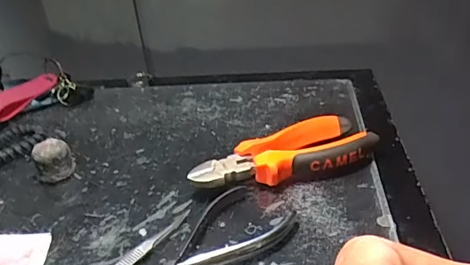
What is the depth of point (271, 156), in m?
0.356
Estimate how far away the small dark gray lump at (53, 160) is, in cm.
39.5
